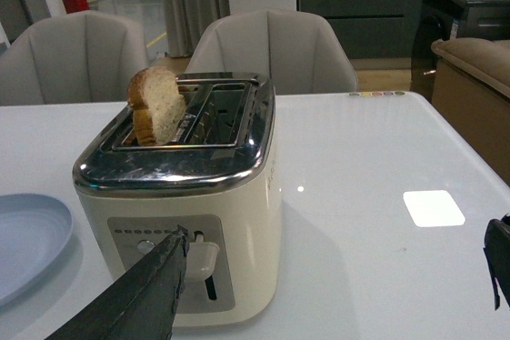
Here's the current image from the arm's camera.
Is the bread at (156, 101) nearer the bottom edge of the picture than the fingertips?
No.

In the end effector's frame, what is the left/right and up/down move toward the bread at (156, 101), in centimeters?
Left 13.8 cm, down 6.2 cm.

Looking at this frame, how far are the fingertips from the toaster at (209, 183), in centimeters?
16.5 cm.

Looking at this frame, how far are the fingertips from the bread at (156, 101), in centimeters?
28.8 cm.

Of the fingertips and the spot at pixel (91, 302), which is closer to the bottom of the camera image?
The spot at pixel (91, 302).

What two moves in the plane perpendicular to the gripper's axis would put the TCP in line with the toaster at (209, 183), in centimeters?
Left 6.6 cm, down 7.6 cm.

